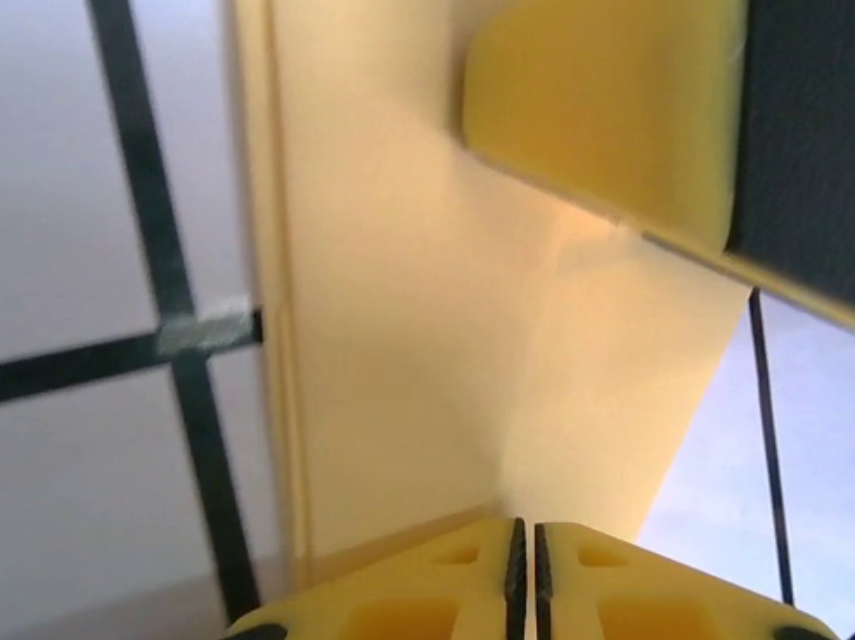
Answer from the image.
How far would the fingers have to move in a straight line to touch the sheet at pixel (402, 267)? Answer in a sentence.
That's about 0.043 metres.
